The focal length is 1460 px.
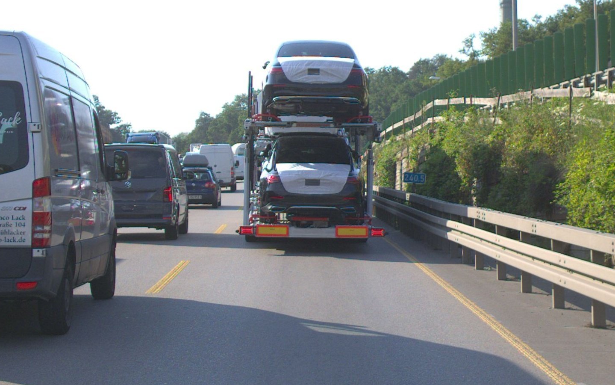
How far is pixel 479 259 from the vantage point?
76.4ft

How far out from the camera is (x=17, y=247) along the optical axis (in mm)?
11269

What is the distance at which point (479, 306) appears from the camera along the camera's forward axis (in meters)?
16.4

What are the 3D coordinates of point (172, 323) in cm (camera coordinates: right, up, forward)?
(-131, -127, 1429)

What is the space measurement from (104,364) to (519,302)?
7.02 m

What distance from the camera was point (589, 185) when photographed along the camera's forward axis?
2145cm

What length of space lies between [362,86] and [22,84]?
13.8 metres

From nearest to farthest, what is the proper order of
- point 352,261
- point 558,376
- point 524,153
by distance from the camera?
point 558,376 → point 352,261 → point 524,153

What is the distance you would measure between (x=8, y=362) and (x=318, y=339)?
3049 mm

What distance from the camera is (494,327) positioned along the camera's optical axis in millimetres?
14408

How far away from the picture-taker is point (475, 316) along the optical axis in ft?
50.4

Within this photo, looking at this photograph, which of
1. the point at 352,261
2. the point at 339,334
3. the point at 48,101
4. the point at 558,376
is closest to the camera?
the point at 558,376

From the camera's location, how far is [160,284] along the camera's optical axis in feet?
62.5

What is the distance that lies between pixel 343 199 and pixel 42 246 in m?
13.7

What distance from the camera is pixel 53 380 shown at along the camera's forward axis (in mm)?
10463

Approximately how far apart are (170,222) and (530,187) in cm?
717

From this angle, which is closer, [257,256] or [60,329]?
[60,329]

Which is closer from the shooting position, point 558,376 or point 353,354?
point 558,376

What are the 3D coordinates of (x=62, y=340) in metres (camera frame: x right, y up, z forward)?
(-2.04, -1.22, 12.22)

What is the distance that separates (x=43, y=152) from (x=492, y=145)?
20.2m

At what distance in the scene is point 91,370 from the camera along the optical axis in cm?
1101

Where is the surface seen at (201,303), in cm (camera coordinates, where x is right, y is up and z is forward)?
(-119, -123, 1643)

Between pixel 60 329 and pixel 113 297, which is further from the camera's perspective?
pixel 113 297
